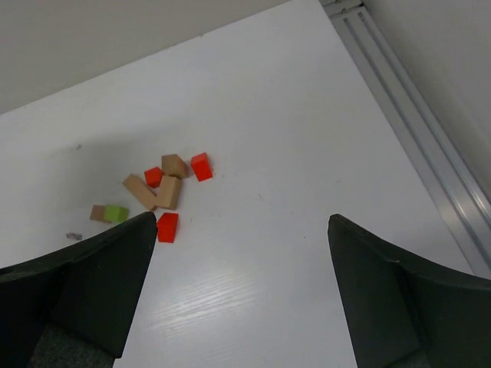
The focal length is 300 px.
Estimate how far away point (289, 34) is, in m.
0.558
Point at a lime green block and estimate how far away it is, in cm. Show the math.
Position in the image: (115, 214)
Endpoints: (104, 211), (127, 216)
Size in the image = √((127 - 104)² + (216 - 211)²) = 24 px
Actual size ≈ 3.6 cm
Depth = focal length · actual size / size in the image = 300 · 3.6 / 24 = 45.0 cm
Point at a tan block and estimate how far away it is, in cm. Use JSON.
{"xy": [136, 187], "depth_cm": 49.8}
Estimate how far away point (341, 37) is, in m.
0.548
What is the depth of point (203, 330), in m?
0.426
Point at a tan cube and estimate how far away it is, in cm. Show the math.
Position in the image: (174, 166)
Endpoints: (162, 166), (187, 166)
Size in the image = 187 - 162 = 25 px
Actual size ≈ 4.1 cm
Depth = focal length · actual size / size in the image = 300 · 4.1 / 25 = 49.2 cm
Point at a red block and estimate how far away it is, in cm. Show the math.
Position in the image: (200, 164)
Endpoints: (197, 155), (205, 179)
Size in the image = √((205 - 197)² + (179 - 155)²) = 25 px
Actual size ≈ 4.1 cm
Depth = focal length · actual size / size in the image = 300 · 4.1 / 25 = 49.2 cm
